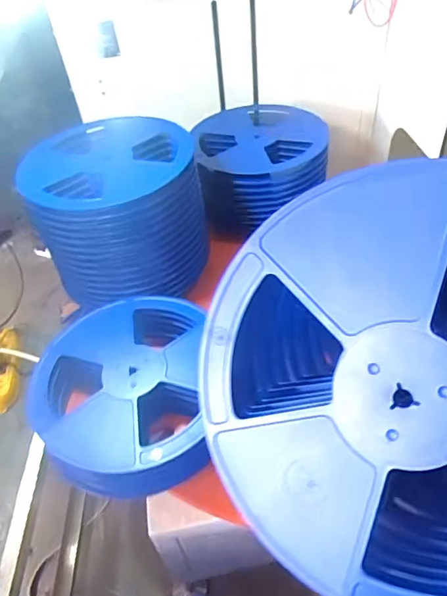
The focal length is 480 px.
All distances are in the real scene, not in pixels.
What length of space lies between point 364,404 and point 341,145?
1299mm

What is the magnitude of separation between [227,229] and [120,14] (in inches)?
21.23

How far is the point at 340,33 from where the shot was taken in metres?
1.202

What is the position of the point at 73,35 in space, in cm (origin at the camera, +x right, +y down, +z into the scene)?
(-34.4, -60.2, 109.8)

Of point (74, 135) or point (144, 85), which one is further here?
point (144, 85)

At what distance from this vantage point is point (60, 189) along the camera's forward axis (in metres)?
0.838

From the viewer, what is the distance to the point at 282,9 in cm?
114.0

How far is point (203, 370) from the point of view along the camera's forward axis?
413 millimetres

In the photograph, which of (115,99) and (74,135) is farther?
(115,99)

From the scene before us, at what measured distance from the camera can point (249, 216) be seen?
107.6 cm

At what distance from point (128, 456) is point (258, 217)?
614 mm

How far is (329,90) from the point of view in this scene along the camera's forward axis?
4.353ft

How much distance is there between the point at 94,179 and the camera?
859 mm

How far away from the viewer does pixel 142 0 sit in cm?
106.3

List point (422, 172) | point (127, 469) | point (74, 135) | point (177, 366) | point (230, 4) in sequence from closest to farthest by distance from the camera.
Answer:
point (422, 172) < point (127, 469) < point (177, 366) < point (74, 135) < point (230, 4)

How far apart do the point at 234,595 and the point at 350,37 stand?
4.497 feet

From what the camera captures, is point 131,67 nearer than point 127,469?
No

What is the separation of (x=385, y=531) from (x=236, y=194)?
76.4cm

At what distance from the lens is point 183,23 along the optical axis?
1.116 metres

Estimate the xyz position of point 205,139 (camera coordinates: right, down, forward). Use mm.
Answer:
(-44, -385, 1160)

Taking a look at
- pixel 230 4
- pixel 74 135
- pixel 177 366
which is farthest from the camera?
pixel 230 4

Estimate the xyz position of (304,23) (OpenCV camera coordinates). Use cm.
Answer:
(20.0, -67.7, 118.0)

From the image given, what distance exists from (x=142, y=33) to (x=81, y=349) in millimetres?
773
